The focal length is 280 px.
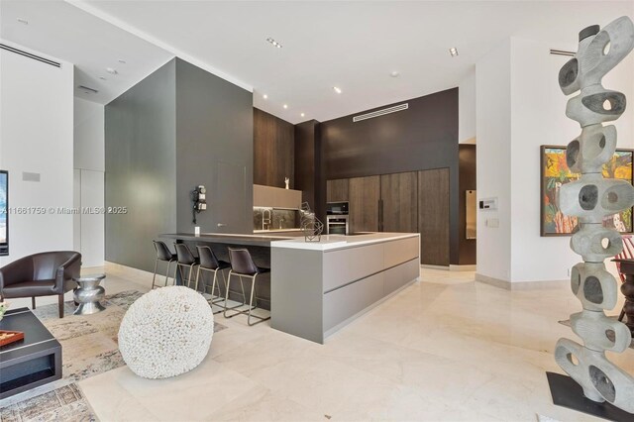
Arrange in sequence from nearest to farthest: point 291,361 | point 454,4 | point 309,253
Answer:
point 291,361 → point 309,253 → point 454,4

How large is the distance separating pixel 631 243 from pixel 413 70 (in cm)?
480

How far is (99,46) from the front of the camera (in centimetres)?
496

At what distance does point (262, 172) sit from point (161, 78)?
3.27 meters

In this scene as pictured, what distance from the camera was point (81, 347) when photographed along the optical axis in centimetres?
282

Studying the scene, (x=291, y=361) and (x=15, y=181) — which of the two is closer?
(x=291, y=361)

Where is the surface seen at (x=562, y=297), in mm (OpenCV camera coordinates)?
(3916, 1385, 4504)

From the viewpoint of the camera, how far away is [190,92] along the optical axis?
5504 millimetres

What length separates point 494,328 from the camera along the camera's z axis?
3256 millimetres

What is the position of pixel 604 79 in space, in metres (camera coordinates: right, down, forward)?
(5.51, -2.51, 5.40)

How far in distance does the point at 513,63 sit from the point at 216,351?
641 centimetres

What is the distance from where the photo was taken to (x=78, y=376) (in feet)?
7.52

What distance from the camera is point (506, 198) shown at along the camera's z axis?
5090mm

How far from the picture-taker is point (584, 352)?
1946 mm

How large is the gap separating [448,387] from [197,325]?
2.03 m

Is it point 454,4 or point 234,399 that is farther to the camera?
point 454,4

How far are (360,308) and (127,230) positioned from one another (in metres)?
5.74

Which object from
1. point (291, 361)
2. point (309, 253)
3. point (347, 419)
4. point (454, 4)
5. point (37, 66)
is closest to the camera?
point (347, 419)

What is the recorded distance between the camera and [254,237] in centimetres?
410

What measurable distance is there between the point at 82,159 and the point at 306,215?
6.79 m

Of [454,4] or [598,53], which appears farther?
[454,4]

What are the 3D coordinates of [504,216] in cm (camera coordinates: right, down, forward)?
(342, 10, 514)

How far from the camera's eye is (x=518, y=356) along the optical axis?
259cm
